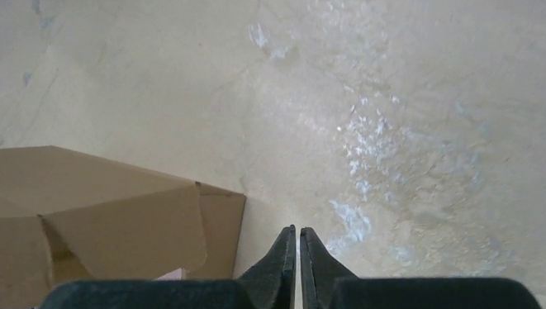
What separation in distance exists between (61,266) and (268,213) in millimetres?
135

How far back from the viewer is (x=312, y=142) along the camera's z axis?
9.80 inches

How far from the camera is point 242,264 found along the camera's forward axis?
0.27m

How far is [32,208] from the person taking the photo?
0.523ft

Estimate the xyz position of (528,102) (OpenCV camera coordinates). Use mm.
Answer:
(140, -28, 185)

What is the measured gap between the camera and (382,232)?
8.55 inches

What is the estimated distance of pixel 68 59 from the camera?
1.353 feet

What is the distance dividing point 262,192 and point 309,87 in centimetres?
8.3

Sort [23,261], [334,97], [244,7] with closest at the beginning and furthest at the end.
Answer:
1. [23,261]
2. [334,97]
3. [244,7]

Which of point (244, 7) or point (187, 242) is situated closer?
point (187, 242)

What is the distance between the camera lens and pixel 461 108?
0.20 metres

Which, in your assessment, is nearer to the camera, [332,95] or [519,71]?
[519,71]

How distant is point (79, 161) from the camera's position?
27.3 cm

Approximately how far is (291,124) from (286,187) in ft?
0.15

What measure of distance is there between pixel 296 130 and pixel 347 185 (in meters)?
0.06

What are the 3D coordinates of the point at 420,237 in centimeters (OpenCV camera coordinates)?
(8.8, 4.9, 20.5)

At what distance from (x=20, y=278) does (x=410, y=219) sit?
0.631 ft

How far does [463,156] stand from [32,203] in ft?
0.72

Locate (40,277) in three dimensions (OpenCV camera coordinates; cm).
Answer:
(-9.3, 4.9, 15.0)

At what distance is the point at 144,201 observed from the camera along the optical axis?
192 millimetres

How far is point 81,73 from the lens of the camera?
1.301 ft

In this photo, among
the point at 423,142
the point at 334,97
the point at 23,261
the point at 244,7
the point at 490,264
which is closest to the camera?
the point at 23,261

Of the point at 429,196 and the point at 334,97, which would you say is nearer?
the point at 429,196
